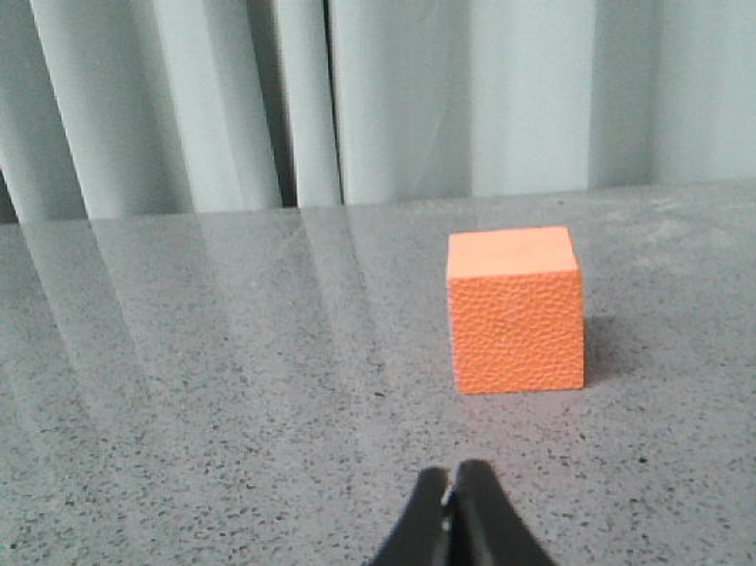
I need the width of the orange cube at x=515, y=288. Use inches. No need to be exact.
Approximately 2 in.
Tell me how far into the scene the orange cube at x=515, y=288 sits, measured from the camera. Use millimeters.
Close to 303 mm.
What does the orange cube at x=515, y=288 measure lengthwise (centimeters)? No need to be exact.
About 8 cm.
